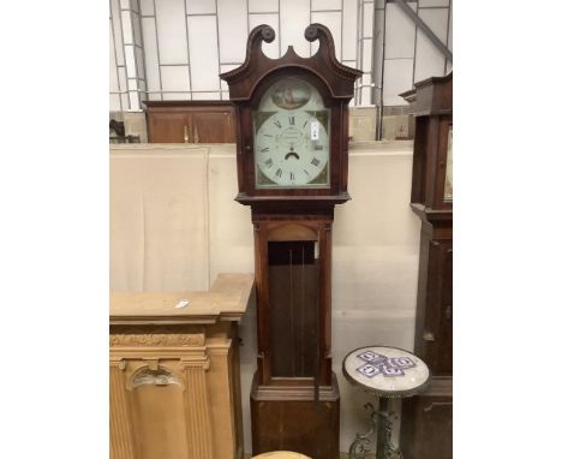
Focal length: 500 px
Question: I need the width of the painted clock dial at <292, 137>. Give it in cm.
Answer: 32.5 cm

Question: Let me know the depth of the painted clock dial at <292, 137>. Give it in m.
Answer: 2.158 m

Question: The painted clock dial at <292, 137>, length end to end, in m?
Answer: 0.470 m

